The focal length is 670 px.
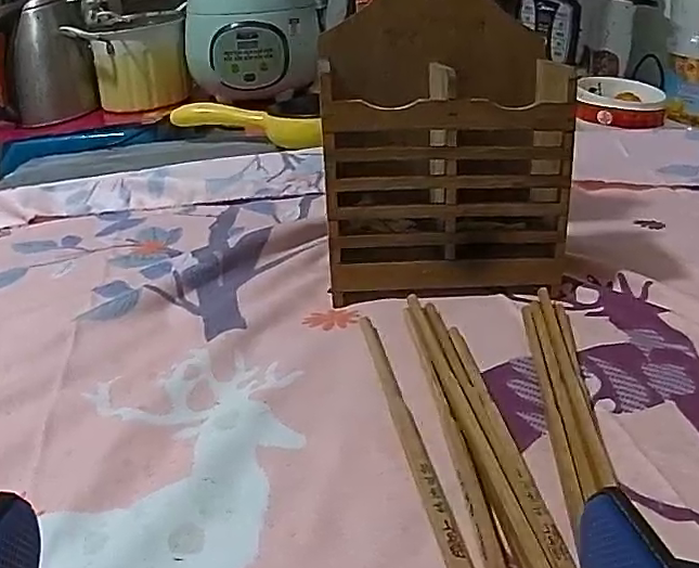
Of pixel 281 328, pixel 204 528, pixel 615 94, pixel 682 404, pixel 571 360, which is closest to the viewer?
pixel 204 528

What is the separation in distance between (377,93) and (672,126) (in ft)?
1.722

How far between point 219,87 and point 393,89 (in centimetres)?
63.5

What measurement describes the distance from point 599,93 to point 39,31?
0.835 metres

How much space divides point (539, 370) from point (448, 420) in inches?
2.46

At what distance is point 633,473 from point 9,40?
3.509ft

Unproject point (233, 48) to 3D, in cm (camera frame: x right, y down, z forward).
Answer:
(-16.7, -34.7, 92.7)

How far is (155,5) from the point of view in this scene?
6.637ft

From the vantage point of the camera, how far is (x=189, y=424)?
0.280 metres

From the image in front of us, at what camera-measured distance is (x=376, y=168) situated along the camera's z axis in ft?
1.198

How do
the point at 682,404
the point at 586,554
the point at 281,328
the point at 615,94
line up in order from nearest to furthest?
1. the point at 586,554
2. the point at 682,404
3. the point at 281,328
4. the point at 615,94

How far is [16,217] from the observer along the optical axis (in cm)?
55.8

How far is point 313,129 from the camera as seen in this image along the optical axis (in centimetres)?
72.4

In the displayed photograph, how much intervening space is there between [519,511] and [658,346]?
0.507 ft

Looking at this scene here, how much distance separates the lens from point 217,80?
965 millimetres

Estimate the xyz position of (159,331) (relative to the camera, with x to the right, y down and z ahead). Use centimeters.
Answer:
(-10.3, 2.5, 35.4)

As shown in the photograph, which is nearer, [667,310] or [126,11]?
[667,310]

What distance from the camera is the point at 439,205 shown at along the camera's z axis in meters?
0.372

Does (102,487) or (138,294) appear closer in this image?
(102,487)

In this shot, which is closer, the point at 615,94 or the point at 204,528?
the point at 204,528

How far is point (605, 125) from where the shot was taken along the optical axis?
0.725m

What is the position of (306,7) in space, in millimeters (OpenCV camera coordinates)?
(-62, -420, 950)

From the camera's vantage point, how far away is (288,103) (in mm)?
815
